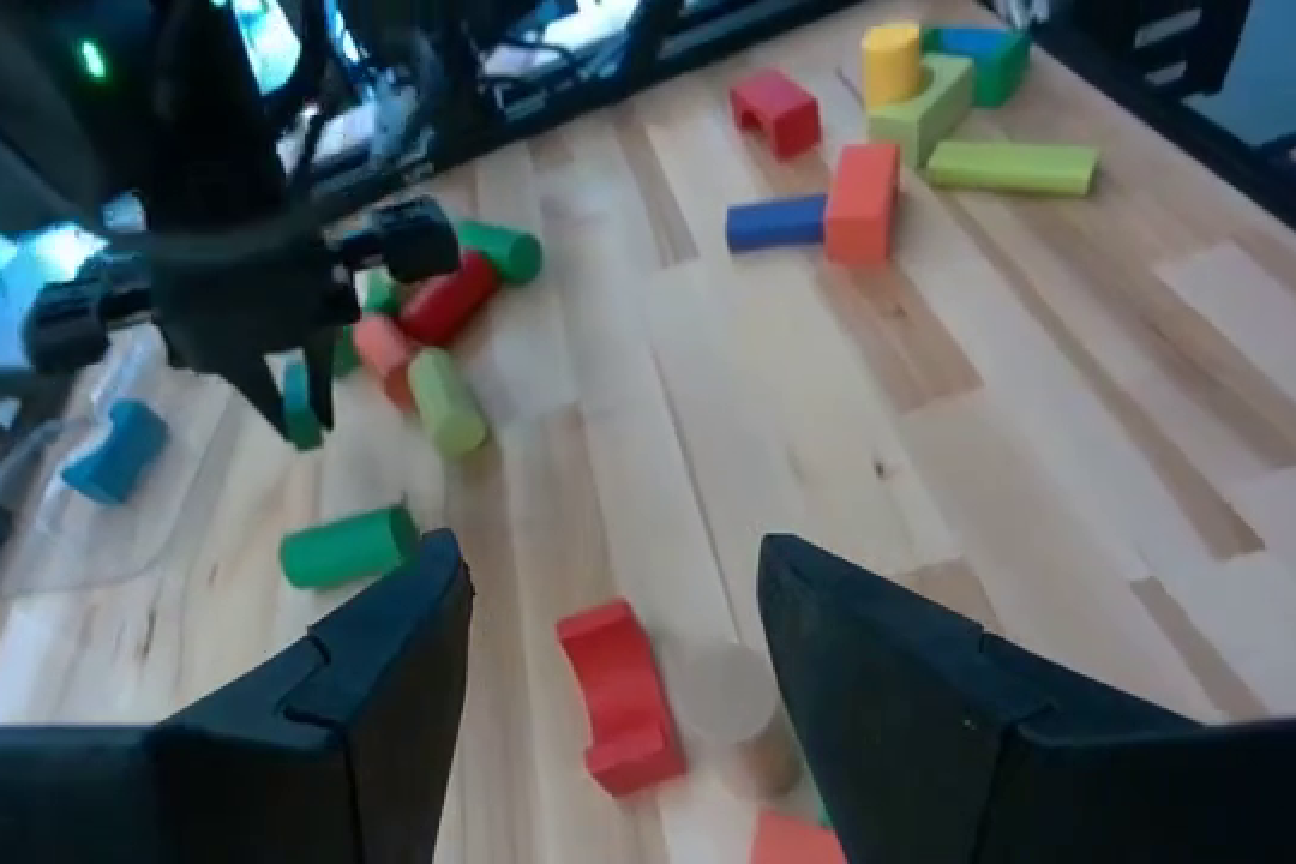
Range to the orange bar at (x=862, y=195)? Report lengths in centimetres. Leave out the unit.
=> 38.9
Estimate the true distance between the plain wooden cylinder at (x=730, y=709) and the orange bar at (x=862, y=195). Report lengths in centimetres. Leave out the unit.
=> 27.9
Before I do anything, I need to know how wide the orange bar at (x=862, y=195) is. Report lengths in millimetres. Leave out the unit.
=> 31
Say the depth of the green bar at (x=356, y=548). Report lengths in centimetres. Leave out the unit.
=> 36.9
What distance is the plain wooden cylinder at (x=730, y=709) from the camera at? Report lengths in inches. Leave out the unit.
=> 9.0
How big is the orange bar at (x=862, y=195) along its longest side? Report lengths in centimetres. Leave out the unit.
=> 6.7
